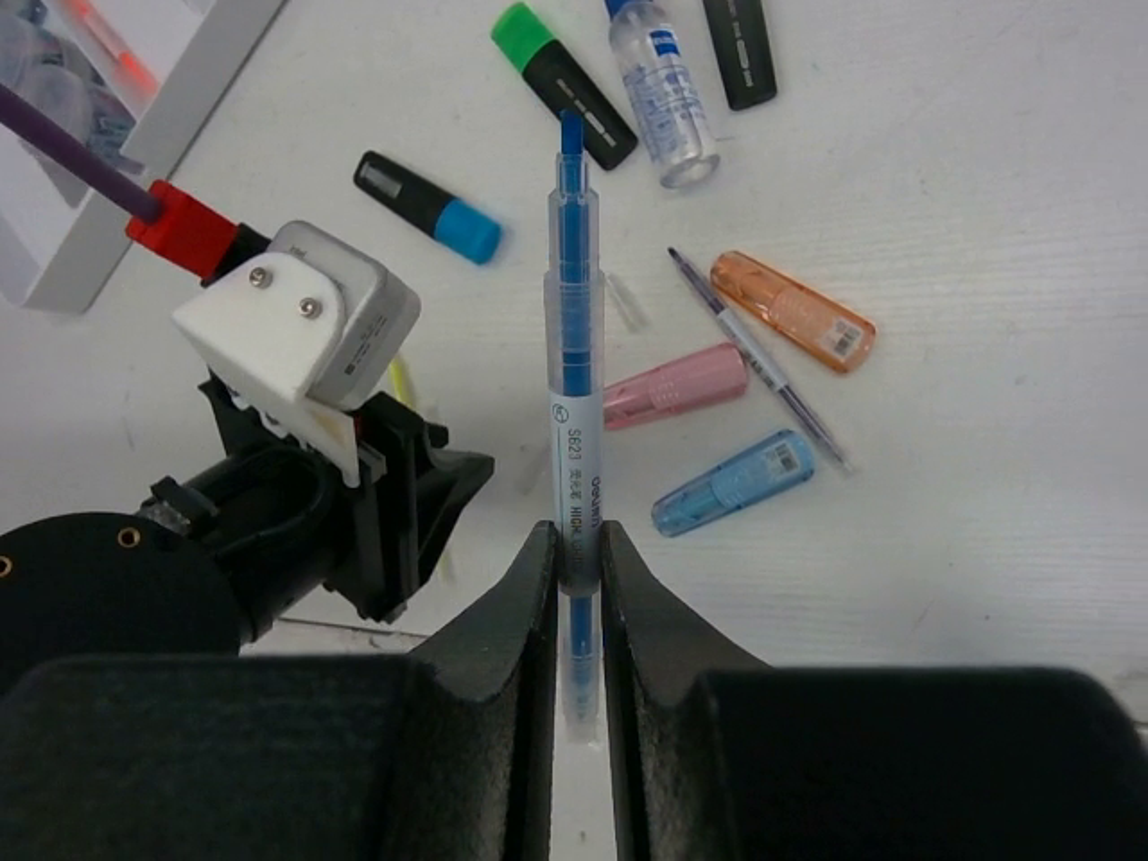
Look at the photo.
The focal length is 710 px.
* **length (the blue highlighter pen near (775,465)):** 3.4 inches
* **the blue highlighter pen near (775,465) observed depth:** 13.3 inches
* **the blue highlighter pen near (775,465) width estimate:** 1.0 inches
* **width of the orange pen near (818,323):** 0.9 inches
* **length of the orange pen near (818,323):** 3.3 inches
